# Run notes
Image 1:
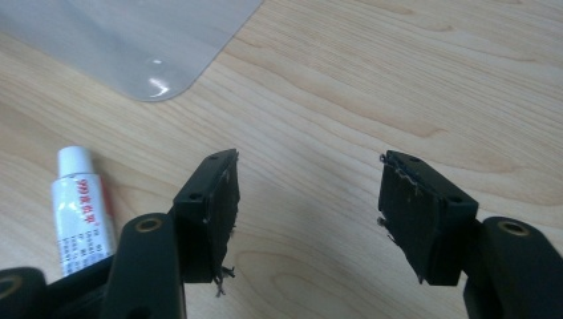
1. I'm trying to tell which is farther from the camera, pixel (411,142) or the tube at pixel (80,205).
Pixel (411,142).
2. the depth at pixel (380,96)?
7.7 in.
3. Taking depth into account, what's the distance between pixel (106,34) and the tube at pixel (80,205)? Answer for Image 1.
5.1 in.
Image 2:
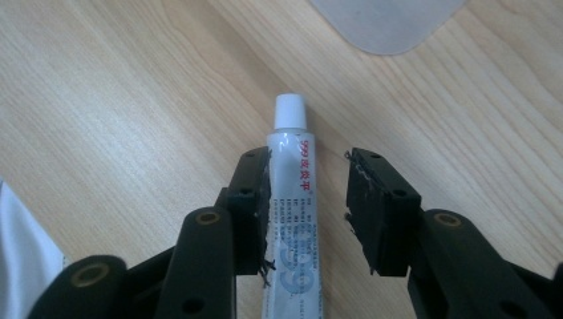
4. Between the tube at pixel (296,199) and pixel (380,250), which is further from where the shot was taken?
The tube at pixel (296,199).
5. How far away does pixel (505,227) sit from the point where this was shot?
5.6 in.
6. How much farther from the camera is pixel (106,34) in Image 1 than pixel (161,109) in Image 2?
2.1 in.
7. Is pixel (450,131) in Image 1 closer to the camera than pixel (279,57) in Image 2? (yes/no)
No.
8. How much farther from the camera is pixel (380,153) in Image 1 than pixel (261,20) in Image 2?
1.0 in.
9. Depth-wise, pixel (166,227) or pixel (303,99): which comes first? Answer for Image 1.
Pixel (166,227).
